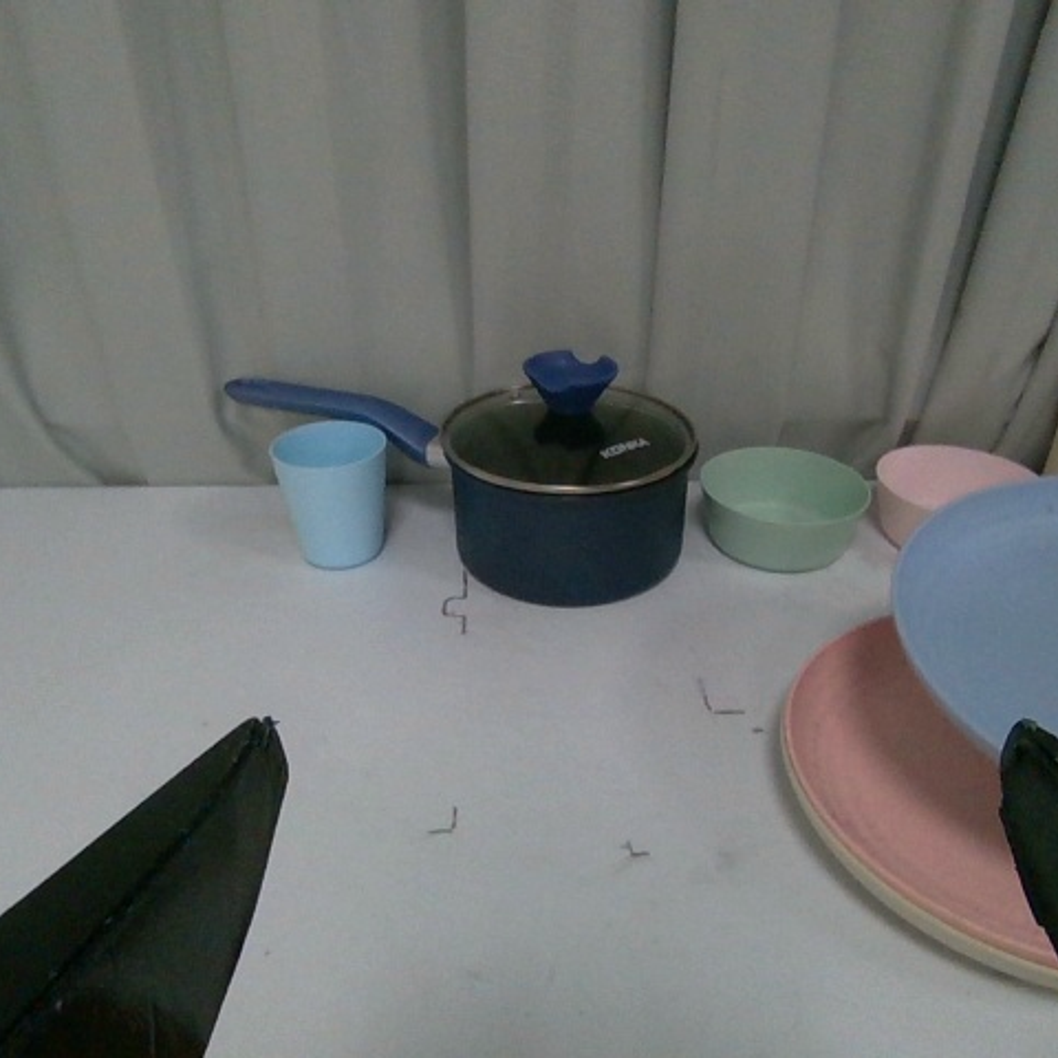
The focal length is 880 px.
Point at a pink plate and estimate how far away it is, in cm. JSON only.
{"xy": [900, 794], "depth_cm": 42.3}
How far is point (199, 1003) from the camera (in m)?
0.08
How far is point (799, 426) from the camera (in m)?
0.69
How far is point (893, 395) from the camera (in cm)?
67.2
